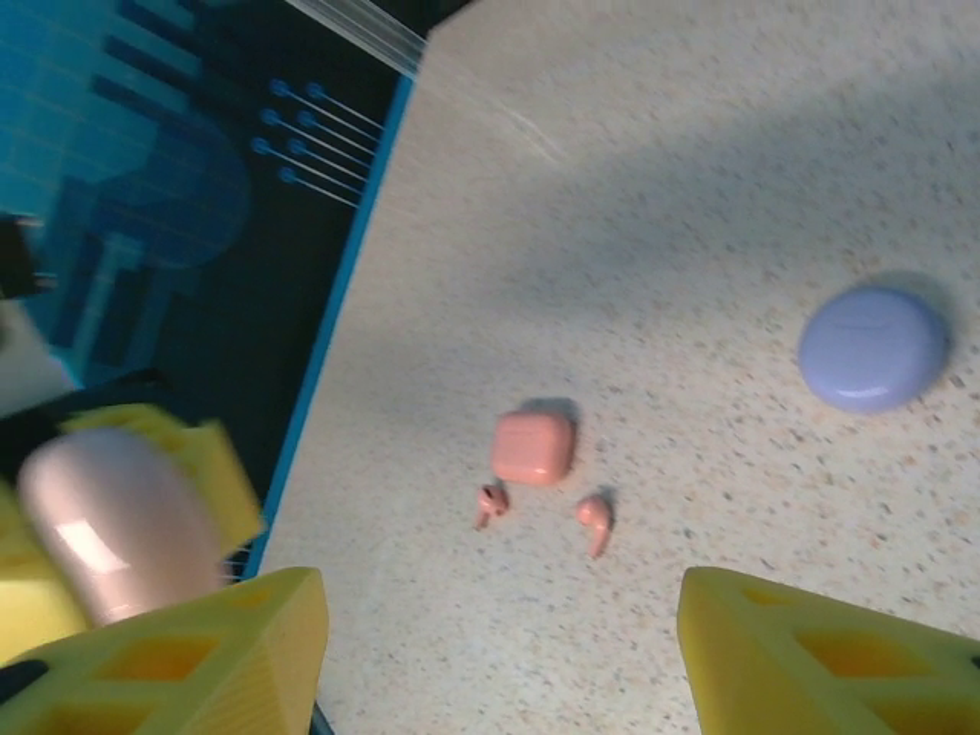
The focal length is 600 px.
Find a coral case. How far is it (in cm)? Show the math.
Pixel: (535, 444)
Endpoints: (532, 412), (532, 484)
Apparent size = 484 − 412 = 72 px
True size ≈ 4.2 cm
Distance from the camera = focal length × true size / apparent size = 600 × 4.2 / 72 = 35.0 cm
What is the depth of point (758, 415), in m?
0.268
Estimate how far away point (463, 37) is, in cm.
64.8
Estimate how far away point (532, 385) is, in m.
0.398
